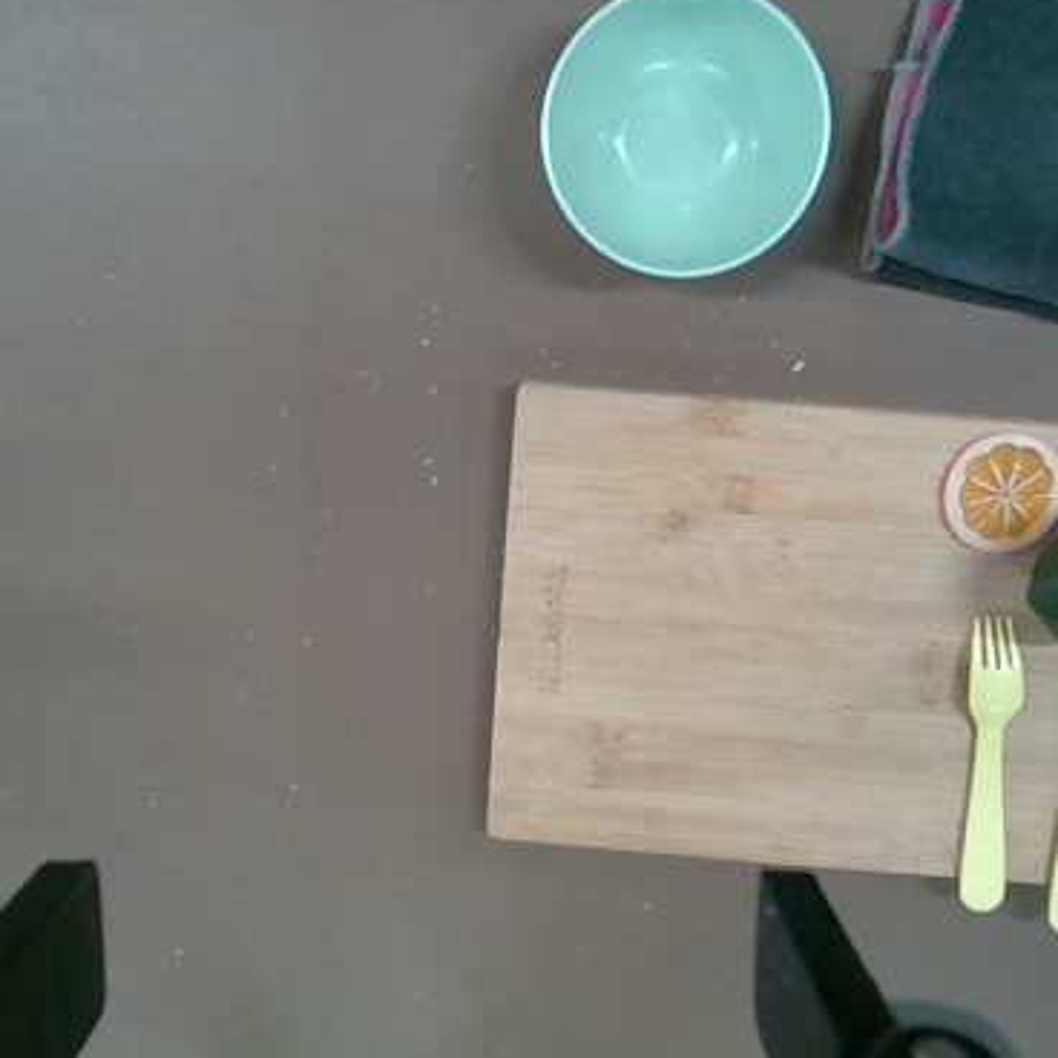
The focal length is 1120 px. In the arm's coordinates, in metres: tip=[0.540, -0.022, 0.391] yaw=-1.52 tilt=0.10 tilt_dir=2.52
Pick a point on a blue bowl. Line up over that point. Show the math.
Blue bowl: at (688, 104)
Going straight down, the gripper lands at: (531, 462)
Error right in the picture ≈ 0.072 m
Error up in the picture ≈ 0.163 m
Picture right, in the arm's axes = (cos(yaw), sin(yaw)) = (cos(-1.52), sin(-1.52)) = (0.051, -0.999)
Picture up, in the arm's axes = (-sin(yaw), cos(yaw)) = (0.999, 0.051)
Move = error right · picture right + error up · picture up = 0.072 · (0.051, -0.999) + 0.163 · (0.999, 0.051) = (0.167, -0.064) m
Goal = tip + move = (0.540, -0.022) + (0.167, -0.064) = (0.707, -0.086) m
Distance to move = √(0.167² + (-0.064)²) = 0.179 m
Lined up before moving (within 0.02 m)? 0.179 ≥ 0.02, so no
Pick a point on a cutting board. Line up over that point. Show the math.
Cutting board: at (740, 593)
Going straight down, the gripper lands at: (531, 462)
Error right in the picture ≈ 0.102 m
Error up in the picture ≈ -0.065 m
Picture right, in the arm's axes = (cos(yaw), sin(yaw)) = (cos(-1.52), sin(-1.52)) = (0.051, -0.999)
Picture up, in the arm's axes = (-sin(yaw), cos(yaw)) = (0.999, 0.051)
Move = error right · picture right + error up · picture up = 0.102 · (0.051, -0.999) + (-0.065) · (0.999, 0.051) = (-0.060, -0.105) m
Goal = tip + move = (0.540, -0.022) + (-0.060, -0.105) = (0.480, -0.127) m
Distance to move = √((-0.060)² + (-0.105)²) = 0.121 m
Lined up before moving (within 0.02 m)? 0.121 ≥ 0.02, so no
